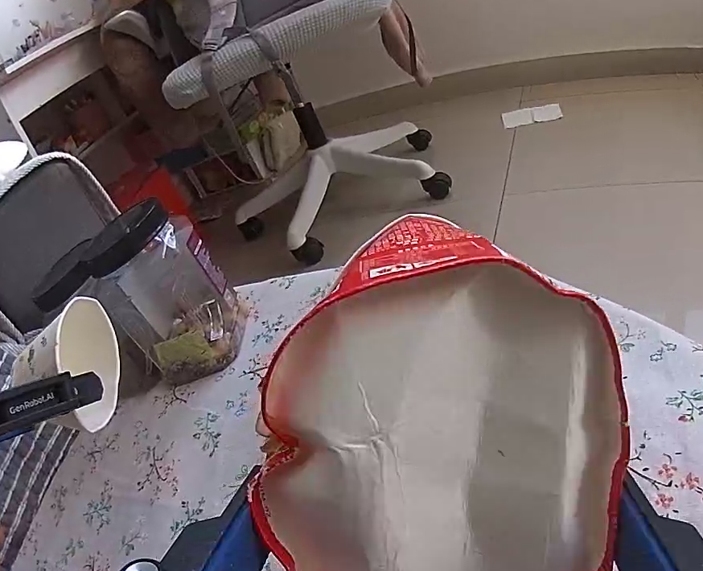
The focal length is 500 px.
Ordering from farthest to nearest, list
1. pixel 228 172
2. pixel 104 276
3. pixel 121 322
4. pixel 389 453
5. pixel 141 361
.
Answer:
1. pixel 228 172
2. pixel 141 361
3. pixel 121 322
4. pixel 104 276
5. pixel 389 453

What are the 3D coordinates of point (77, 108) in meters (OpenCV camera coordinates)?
(-0.851, -0.551, 1.282)

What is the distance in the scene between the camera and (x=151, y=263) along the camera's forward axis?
41.0 cm

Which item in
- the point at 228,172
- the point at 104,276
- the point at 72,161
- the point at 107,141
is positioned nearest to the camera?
the point at 104,276

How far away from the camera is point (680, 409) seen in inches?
9.52

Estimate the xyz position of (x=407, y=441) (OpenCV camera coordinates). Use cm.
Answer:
(1.0, 2.9, 8.9)

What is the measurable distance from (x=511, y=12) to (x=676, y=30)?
1.773 ft

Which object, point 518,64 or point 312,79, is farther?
point 312,79

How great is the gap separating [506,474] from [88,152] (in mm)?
1535

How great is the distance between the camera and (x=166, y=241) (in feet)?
1.387

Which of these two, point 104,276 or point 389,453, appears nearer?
point 389,453

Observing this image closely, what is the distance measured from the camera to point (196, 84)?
824 millimetres

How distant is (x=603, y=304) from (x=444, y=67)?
1473 millimetres

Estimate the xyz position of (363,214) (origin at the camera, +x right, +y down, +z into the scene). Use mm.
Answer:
(26, -166, 1158)

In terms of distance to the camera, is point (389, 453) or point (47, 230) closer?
point (389, 453)

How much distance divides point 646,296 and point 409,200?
0.601 meters

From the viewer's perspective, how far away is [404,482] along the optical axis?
0.088 m

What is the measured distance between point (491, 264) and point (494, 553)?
0.194ft

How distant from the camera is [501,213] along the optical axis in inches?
37.66

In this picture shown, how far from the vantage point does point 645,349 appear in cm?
30.4

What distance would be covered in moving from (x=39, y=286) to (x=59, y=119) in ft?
3.632

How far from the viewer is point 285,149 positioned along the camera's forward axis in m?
1.701

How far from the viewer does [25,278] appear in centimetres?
48.8
